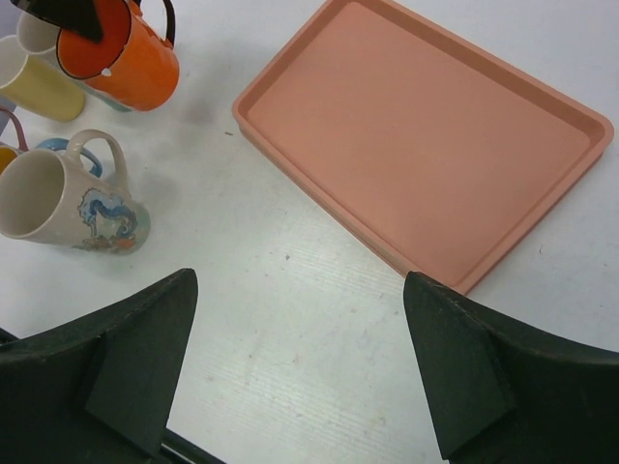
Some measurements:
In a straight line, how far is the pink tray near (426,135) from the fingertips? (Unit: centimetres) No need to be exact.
Looks like 32 cm.
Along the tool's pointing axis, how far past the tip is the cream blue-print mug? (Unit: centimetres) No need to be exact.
17 cm along the approach axis.
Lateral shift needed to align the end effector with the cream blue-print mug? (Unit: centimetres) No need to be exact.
For the cream blue-print mug: 22 cm to the left.
